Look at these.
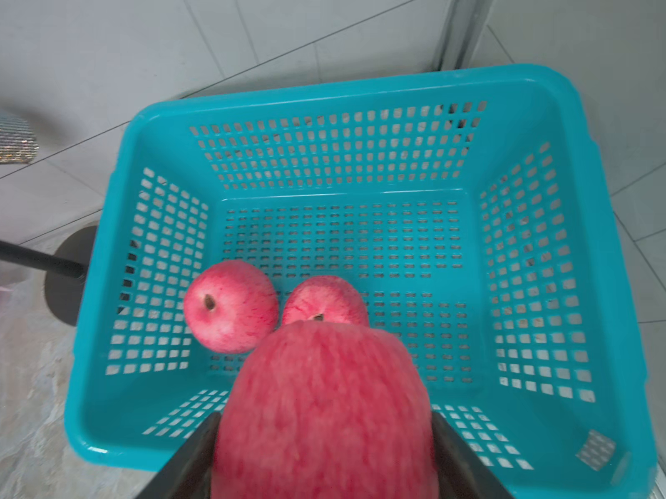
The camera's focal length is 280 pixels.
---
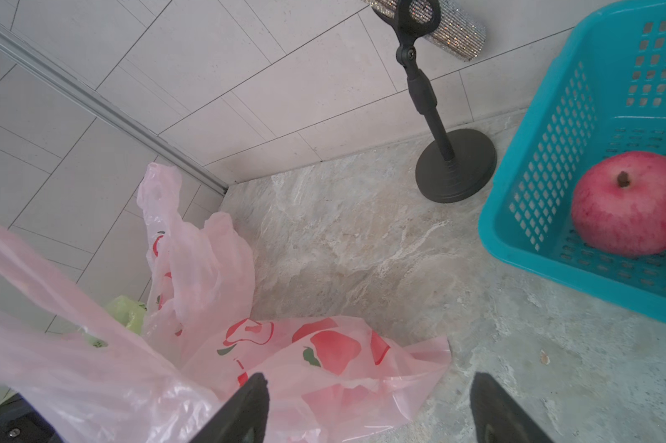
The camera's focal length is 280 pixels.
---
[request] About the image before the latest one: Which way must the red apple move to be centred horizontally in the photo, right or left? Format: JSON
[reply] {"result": "right"}
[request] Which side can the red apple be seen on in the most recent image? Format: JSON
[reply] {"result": "right"}
